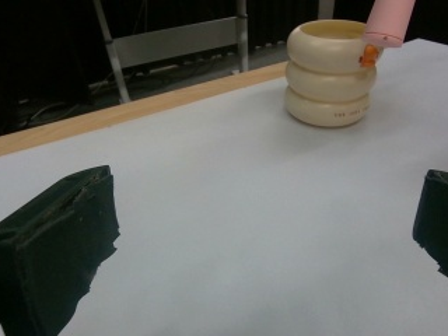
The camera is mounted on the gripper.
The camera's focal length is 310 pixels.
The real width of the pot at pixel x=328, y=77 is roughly 96 mm.
